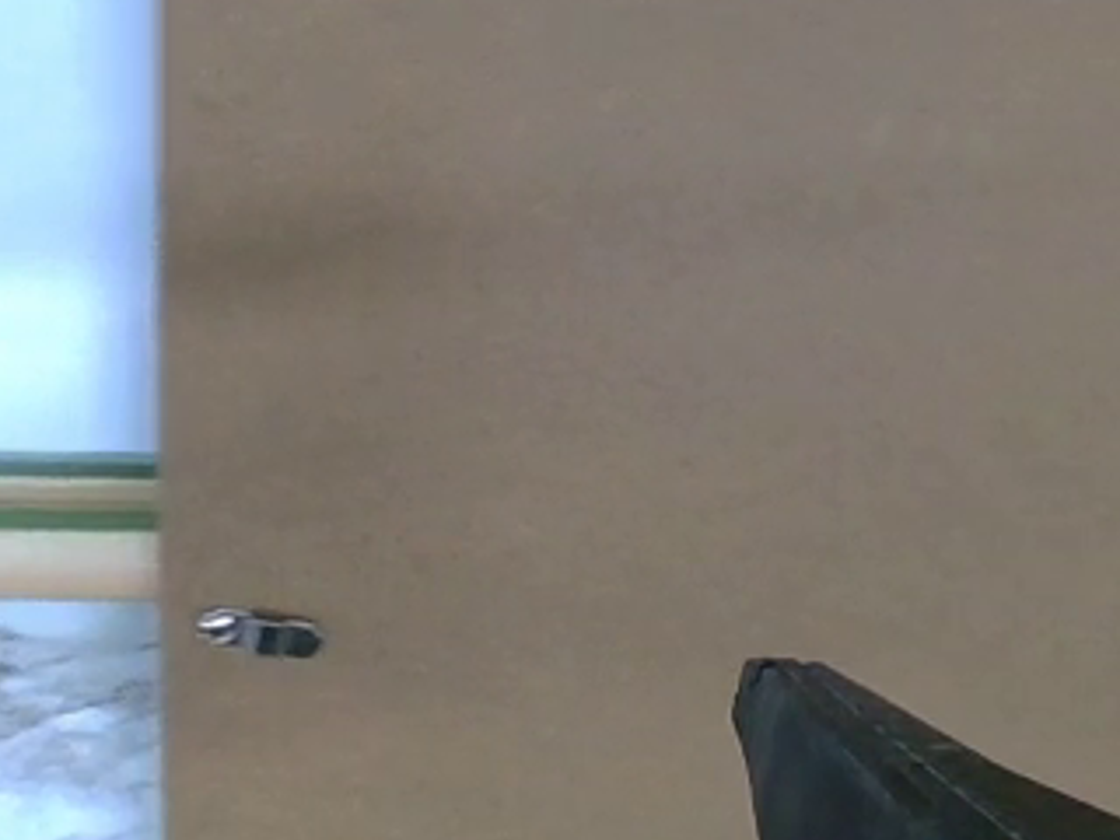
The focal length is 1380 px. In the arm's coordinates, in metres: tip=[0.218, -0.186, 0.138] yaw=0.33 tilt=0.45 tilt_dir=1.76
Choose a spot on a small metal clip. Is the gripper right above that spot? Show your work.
Small metal clip: pixel (253, 631)
Going straight down, the gripper lands at: (338, 352)
Error right in the picture ≈ -0.020 m
Error up in the picture ≈ -0.061 m
Picture right, in the arm's axes = (cos(yaw), sin(yaw)) = (cos(0.33), sin(0.33)) = (0.946, 0.324)
Picture up, in the arm's axes = (-sin(yaw), cos(yaw)) = (-0.324, 0.946)
Move = error right · picture right + error up · picture up = -0.020 · (0.946, 0.324) + (-0.061) · (-0.324, 0.946) = (0.001, -0.064) m
Goal = tip + move = (0.218, -0.186) + (0.001, -0.064) = (0.219, -0.250) m
Length of the move = √(0.001² + (-0.064)²) = 0.064 m
Lined up (within 0.02 m)? 0.064 ≥ 0.02, so no
